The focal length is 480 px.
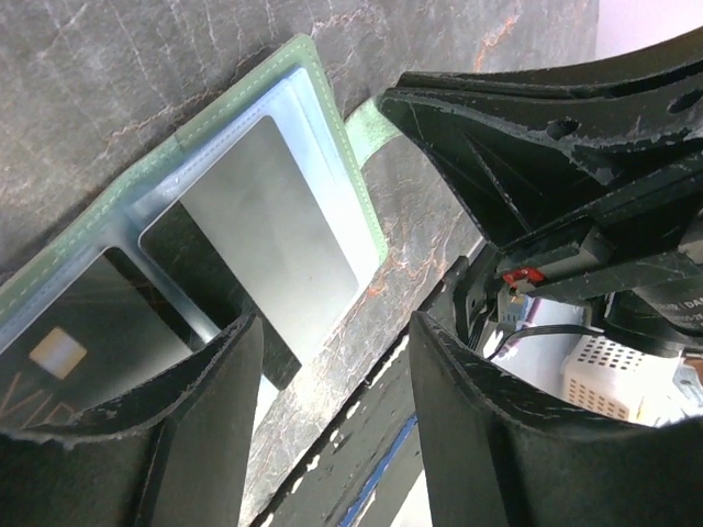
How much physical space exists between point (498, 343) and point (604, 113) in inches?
11.21

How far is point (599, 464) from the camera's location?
4.6 centimetres

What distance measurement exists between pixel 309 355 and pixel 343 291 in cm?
3.0

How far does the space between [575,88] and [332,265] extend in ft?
0.343

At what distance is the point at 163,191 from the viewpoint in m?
0.129

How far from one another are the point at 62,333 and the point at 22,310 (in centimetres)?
1.1

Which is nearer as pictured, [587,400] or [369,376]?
[369,376]

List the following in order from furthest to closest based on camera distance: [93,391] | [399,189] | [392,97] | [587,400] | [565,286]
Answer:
[587,400] → [399,189] → [392,97] → [565,286] → [93,391]

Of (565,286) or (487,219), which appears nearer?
(565,286)

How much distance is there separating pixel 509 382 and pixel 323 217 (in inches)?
4.08

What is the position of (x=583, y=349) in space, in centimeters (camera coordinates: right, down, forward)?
(32.9, 12.2, 67.8)

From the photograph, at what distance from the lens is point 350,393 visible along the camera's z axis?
238 millimetres

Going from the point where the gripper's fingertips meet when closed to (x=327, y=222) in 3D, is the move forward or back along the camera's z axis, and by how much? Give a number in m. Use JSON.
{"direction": "forward", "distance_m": 0.032}

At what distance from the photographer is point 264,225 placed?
0.512 ft

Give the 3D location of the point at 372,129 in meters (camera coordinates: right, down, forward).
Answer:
(0.009, -0.059, 0.208)

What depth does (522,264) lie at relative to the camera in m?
0.179

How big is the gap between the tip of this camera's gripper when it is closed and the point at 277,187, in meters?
0.048

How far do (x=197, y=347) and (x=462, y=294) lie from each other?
0.685 feet

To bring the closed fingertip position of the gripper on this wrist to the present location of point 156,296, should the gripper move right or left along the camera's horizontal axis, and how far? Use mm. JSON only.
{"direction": "left", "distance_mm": 50}

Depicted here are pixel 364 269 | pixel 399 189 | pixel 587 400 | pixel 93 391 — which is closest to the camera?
pixel 93 391

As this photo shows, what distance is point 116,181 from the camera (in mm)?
121

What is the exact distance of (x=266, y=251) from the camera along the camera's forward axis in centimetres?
16.0

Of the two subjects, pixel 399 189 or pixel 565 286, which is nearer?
pixel 565 286

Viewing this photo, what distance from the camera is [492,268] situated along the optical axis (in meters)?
0.343

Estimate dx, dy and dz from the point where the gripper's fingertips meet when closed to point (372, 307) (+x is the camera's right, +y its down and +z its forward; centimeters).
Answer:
(1.6, 0.3, 8.9)

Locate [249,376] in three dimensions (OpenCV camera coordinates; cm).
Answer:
(-2.7, 3.0, 12.5)

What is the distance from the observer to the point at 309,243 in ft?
0.578
